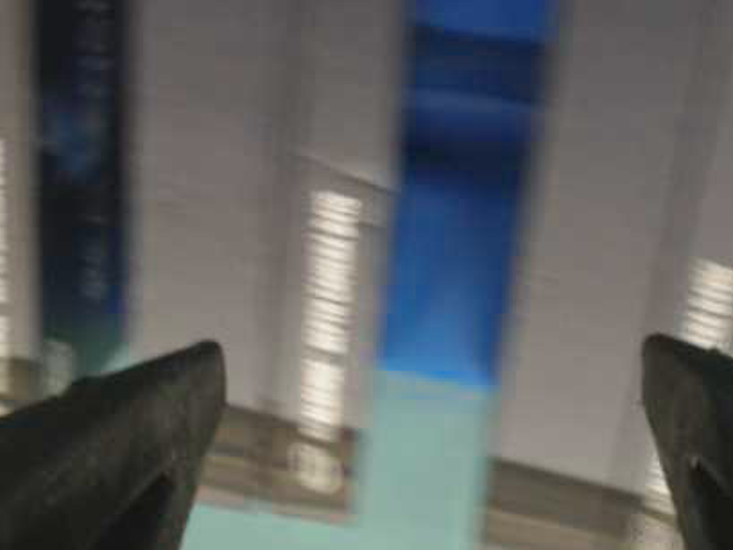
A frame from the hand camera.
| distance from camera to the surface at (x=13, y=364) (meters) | 0.27 |
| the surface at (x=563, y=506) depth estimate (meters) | 0.27 |
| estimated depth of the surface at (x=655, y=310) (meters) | 0.25 |
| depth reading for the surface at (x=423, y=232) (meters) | 0.35 |
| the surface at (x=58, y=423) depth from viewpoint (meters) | 0.11 |
